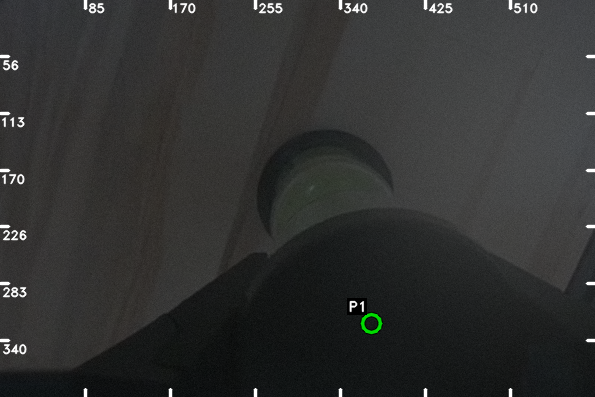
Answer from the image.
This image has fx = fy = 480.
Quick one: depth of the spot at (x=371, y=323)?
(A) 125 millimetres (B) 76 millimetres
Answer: B
